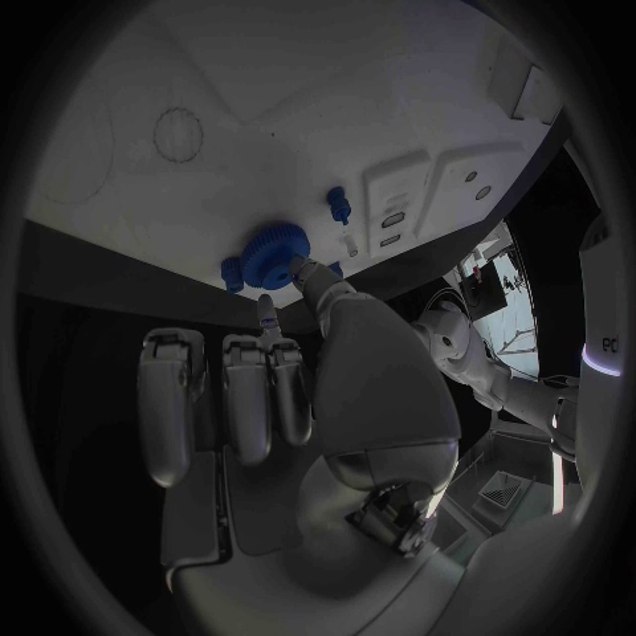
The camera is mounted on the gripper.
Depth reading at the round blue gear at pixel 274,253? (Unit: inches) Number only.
5.2

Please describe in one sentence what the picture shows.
A dark fisheye view shows a grey robotic hand reaching towards a blue gear at the edge of a pale work surface, with other small blue parts nearby.

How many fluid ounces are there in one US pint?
16 fluid ounces

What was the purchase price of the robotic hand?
The photo cannot show that.

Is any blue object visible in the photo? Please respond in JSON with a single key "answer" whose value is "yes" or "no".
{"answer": "yes"}

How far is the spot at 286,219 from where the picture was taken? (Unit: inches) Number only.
4.9

